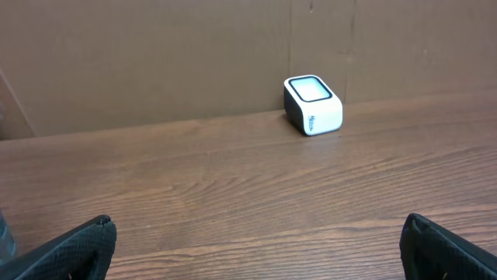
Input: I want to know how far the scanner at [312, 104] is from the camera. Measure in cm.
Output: 48.9 centimetres
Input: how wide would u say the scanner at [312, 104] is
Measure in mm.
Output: 112 millimetres
